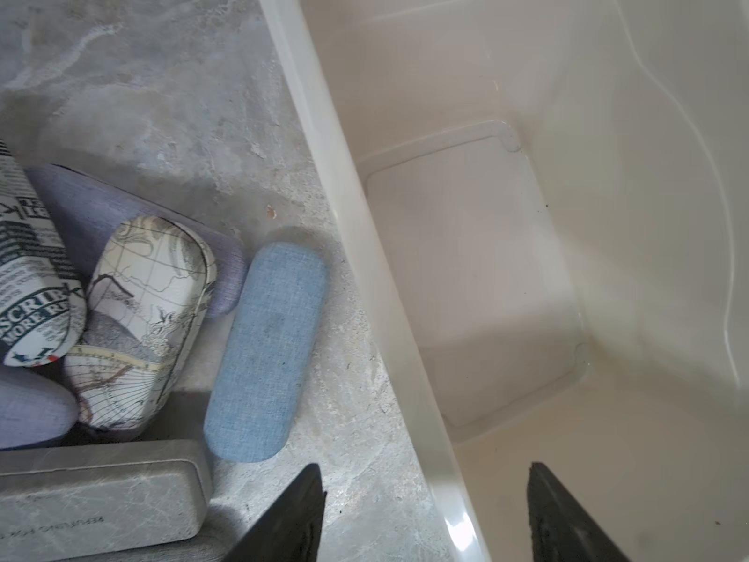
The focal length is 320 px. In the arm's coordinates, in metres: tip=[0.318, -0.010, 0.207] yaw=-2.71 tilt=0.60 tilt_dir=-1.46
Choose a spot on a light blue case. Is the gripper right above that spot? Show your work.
Light blue case: pixel (267, 355)
Where the gripper would land: (377, 380)
Gap right in the picture ≈ -0.084 m
Gap up in the picture ≈ 0.025 m
Picture right, in the arm's axes = (cos(yaw), sin(yaw)) = (cos(-2.71), sin(-2.71)) = (-0.908, -0.418)
Picture up, in the arm's axes = (-sin(yaw), cos(yaw)) = (0.418, -0.908)
Move = gap right × picture right + gap up × picture up = -0.084 × (-0.908, -0.418) + 0.025 × (0.418, -0.908) = (0.087, 0.012) m
Goal = tip + move = (0.318, -0.010) + (0.087, 0.012) = (0.405, 0.002) m
Distance to move = √(0.087² + 0.012²) = 0.088 m
Lined up (within 0.02 m)? 0.088 ≥ 0.02, so no
